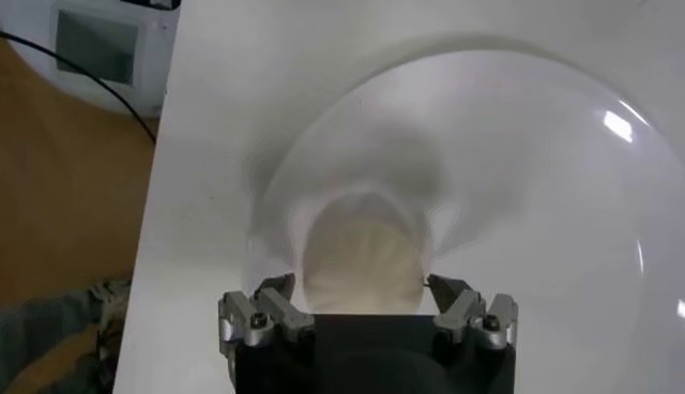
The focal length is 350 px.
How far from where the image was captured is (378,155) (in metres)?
0.243

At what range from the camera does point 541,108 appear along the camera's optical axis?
0.784 feet

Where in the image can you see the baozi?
(362,256)

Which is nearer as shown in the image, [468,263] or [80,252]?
[468,263]

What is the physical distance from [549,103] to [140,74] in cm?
78.3

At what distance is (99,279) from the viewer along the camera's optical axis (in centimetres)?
98.5

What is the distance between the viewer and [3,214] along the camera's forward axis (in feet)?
3.165

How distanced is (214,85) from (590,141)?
0.267 meters

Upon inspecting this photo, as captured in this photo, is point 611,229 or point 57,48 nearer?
point 611,229

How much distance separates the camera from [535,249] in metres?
0.256

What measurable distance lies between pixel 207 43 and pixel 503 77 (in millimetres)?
206

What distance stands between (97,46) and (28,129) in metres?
0.441

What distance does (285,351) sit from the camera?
14.1 centimetres

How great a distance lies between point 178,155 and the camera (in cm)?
24.8

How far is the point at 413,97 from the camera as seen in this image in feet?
0.774

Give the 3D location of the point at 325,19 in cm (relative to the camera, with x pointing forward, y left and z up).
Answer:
(24.8, 1.5, 12.7)

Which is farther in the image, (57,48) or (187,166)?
(57,48)

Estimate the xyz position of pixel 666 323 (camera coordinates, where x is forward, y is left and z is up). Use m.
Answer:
(0.259, -0.238, -0.093)
